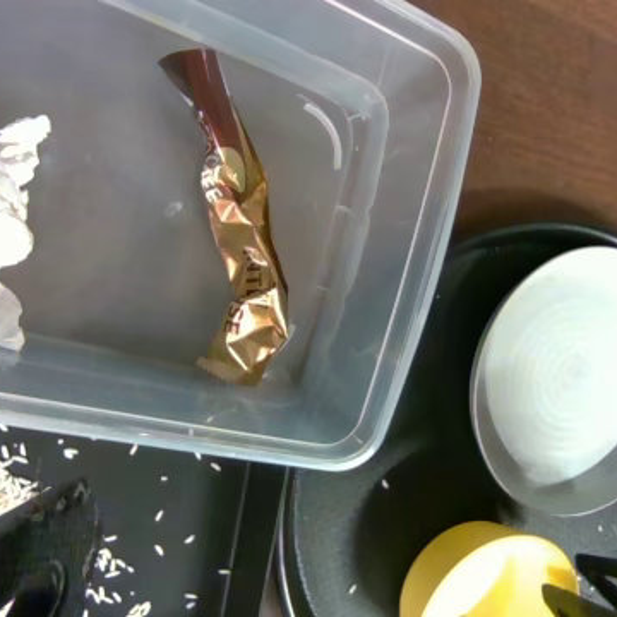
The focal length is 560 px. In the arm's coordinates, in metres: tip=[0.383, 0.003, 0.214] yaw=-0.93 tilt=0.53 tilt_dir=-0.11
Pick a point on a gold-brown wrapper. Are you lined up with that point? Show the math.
Gold-brown wrapper: at (252, 336)
Going straight down, the gripper lands at: (224, 347)
Gap right in the picture ≈ 0.014 m
Gap up in the picture ≈ 0.005 m
Picture right, in the arm's axes = (cos(yaw), sin(yaw)) = (cos(-0.93), sin(-0.93)) = (0.598, -0.802)
Picture up, in the arm's axes = (-sin(yaw), cos(yaw)) = (0.802, 0.598)
Move = gap right × picture right + gap up × picture up = 0.014 × (0.598, -0.802) + 0.005 × (0.802, 0.598) = (0.012, -0.008) m
Goal = tip + move = (0.383, 0.003) + (0.012, -0.008) = (0.395, -0.005) m
Distance to move = √(0.012² + (-0.008)²) = 0.014 m
Lined up (within 0.02 m)? 0.014 < 0.02, so yes
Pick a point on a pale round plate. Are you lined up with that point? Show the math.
Pale round plate: at (580, 379)
Going straight down, the gripper lands at: (224, 347)
Gap right in the picture ≈ 0.251 m
Gap up in the picture ≈ -0.040 m
Picture right, in the arm's axes = (cos(yaw), sin(yaw)) = (cos(-0.93), sin(-0.93)) = (0.598, -0.802)
Picture up, in the arm's axes = (-sin(yaw), cos(yaw)) = (0.802, 0.598)
Move = gap right × picture right + gap up × picture up = 0.251 × (0.598, -0.802) + (-0.040) × (0.802, 0.598) = (0.118, -0.225) m
Goal = tip + move = (0.383, 0.003) + (0.118, -0.225) = (0.501, -0.222) m
Distance to move = √(0.118² + (-0.225)²) = 0.254 m
Lined up (within 0.02 m)? 0.254 ≥ 0.02, so no
